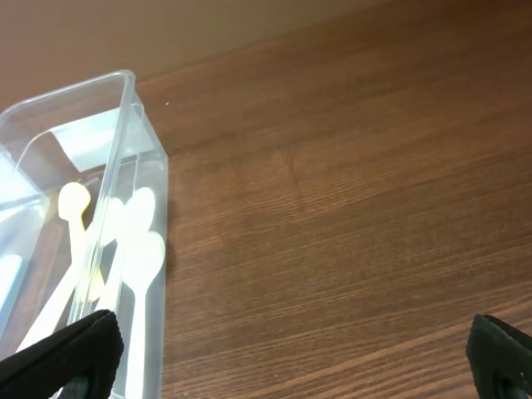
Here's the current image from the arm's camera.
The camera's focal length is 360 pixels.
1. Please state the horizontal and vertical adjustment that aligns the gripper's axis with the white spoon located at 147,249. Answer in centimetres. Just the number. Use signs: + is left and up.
(12.1, -9.0)
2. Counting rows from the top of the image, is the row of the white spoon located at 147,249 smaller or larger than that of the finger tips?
smaller
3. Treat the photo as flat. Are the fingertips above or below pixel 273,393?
above
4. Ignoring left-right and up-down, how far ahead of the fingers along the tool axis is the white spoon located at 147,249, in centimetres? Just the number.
17.9
